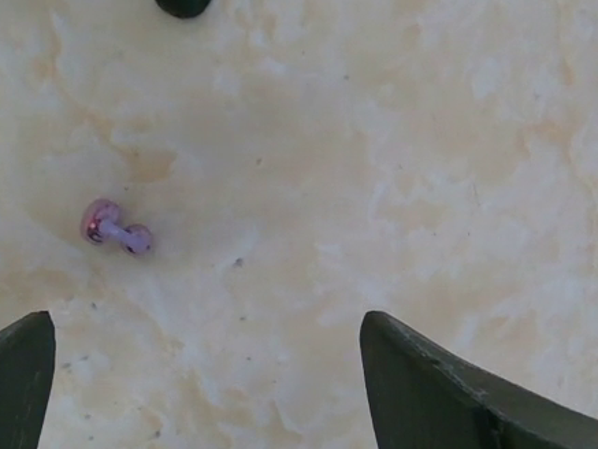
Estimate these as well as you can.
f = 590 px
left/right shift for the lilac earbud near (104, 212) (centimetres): left 4.0
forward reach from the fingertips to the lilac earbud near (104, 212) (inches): 2.8
